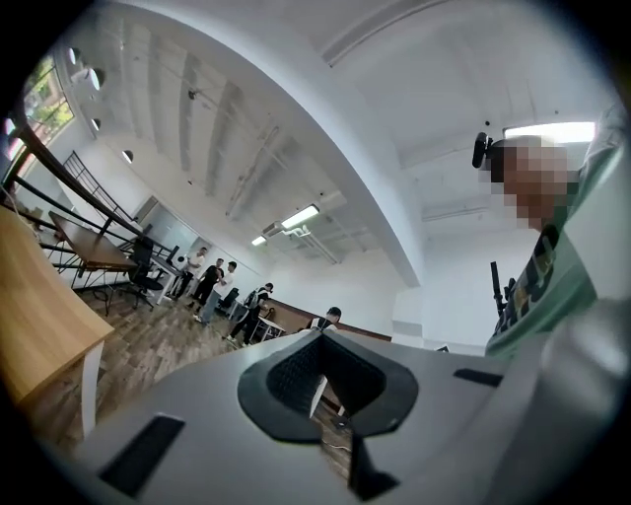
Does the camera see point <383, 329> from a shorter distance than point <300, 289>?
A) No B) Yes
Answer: B
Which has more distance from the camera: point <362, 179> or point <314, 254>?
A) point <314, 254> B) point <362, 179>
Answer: A
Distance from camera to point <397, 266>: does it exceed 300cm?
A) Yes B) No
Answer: B
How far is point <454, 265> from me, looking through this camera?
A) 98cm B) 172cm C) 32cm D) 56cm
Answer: B
